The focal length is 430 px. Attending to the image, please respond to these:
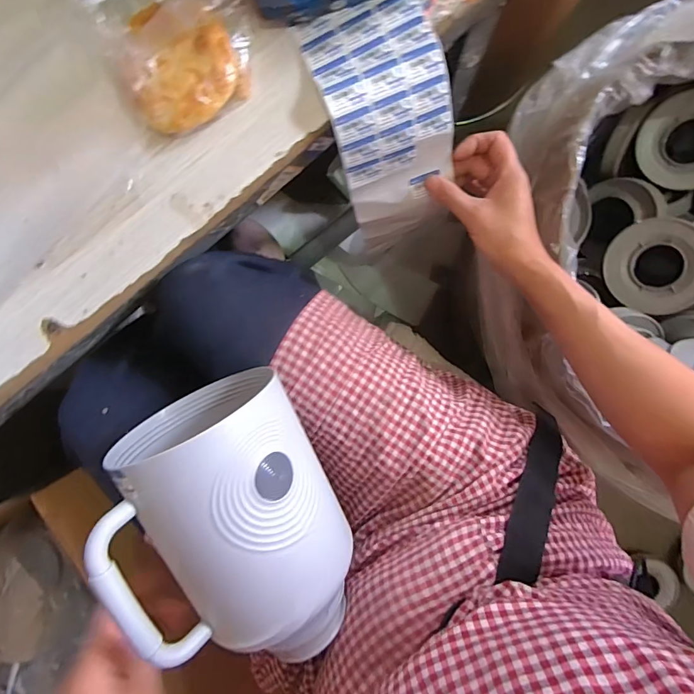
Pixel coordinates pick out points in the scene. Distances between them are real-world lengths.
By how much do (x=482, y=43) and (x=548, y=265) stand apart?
258 millimetres

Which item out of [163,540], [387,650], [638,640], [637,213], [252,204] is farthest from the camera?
[637,213]

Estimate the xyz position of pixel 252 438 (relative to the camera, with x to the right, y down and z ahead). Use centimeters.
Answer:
(-6.4, 6.1, 29.7)

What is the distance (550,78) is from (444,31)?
0.239m

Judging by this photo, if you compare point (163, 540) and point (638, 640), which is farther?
point (163, 540)

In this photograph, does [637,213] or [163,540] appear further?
[637,213]

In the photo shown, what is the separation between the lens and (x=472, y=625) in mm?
294

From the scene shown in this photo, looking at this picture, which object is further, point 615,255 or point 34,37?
point 615,255

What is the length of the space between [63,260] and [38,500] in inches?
11.89

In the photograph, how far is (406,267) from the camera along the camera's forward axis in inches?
37.49

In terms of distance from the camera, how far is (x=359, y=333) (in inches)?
16.89

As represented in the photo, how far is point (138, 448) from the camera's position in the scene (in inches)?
12.86

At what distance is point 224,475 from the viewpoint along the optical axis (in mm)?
286

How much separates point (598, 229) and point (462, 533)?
1.859 ft

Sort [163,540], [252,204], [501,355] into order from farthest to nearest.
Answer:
[501,355] → [252,204] → [163,540]

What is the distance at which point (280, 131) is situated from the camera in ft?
1.176

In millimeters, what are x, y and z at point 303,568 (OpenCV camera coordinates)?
(-31, 158, 319)

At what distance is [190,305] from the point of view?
0.405 metres

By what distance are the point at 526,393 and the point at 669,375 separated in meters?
0.199

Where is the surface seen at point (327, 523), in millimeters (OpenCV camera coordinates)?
(-15, 137, 346)

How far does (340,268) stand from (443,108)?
2.050 ft

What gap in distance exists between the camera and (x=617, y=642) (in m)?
0.245

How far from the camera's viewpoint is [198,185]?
0.370 metres
